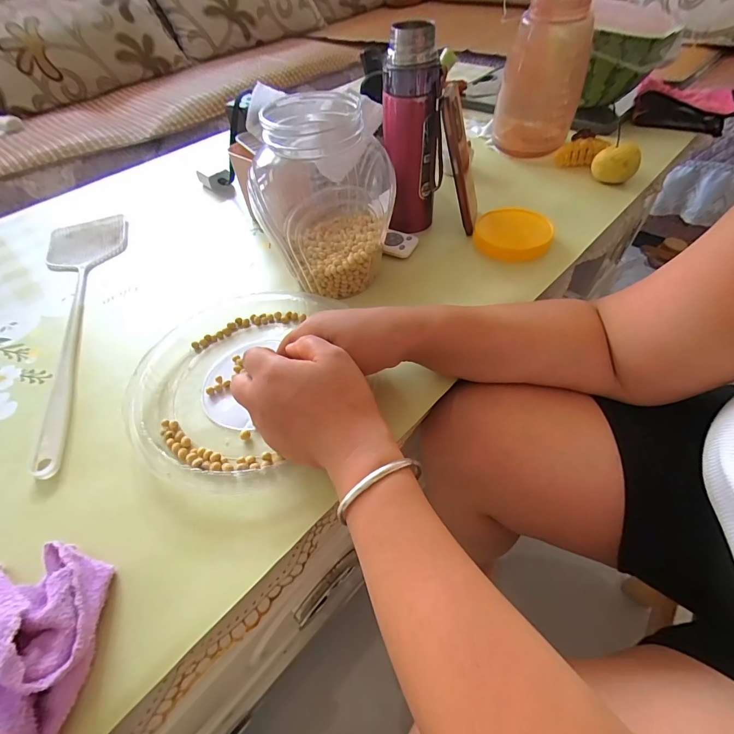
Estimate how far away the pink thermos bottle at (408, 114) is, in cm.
47.9
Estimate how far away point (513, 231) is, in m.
0.491
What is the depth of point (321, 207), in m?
0.366
